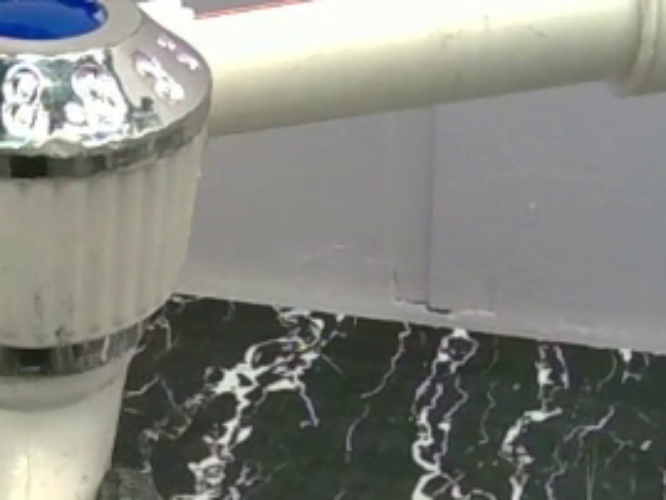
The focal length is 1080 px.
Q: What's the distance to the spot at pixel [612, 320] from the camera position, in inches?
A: About 29.9 inches.
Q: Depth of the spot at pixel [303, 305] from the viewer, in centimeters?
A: About 80.9 centimeters.
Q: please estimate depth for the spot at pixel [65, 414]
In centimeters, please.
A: About 11.5 centimeters.
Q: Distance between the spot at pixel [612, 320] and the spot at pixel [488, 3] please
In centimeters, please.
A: About 56.6 centimeters.
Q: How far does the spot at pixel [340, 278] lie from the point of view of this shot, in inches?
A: About 31.6 inches.
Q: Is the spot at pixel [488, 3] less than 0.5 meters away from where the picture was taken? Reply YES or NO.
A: YES.
